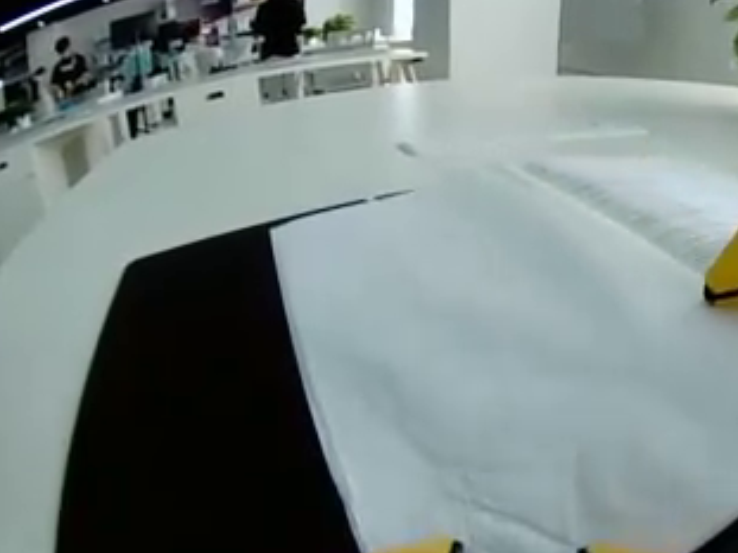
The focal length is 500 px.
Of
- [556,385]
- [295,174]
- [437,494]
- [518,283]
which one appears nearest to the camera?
[437,494]

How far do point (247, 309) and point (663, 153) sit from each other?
42.4 centimetres

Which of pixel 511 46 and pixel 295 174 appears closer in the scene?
pixel 295 174

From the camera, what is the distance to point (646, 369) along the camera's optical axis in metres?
0.157

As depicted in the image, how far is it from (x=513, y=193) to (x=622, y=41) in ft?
10.704

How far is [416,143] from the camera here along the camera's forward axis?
20.21 inches

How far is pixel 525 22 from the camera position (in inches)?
103.47

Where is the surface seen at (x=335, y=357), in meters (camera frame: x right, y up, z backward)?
(-0.014, -0.032, -0.201)

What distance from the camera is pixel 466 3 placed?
8.214 feet

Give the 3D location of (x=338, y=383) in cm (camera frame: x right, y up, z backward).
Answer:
(-1.3, -4.0, -18.8)

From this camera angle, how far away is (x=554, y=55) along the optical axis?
2.780m

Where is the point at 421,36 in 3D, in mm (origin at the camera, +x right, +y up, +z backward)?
(239, 1509, -2903)

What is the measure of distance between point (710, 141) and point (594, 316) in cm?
47.0

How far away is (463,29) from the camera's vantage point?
8.447 feet

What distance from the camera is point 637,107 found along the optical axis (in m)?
0.674

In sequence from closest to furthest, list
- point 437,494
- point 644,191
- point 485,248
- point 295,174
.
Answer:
1. point 437,494
2. point 485,248
3. point 644,191
4. point 295,174

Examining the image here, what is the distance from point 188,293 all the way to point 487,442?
19.8 cm

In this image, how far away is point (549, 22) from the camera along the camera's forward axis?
2662 mm

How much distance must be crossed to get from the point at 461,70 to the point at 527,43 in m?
0.465

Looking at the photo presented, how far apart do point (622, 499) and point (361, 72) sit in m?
4.018

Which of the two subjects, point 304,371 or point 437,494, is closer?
point 437,494

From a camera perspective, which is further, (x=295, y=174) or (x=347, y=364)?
(x=295, y=174)

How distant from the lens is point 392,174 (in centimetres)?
42.0
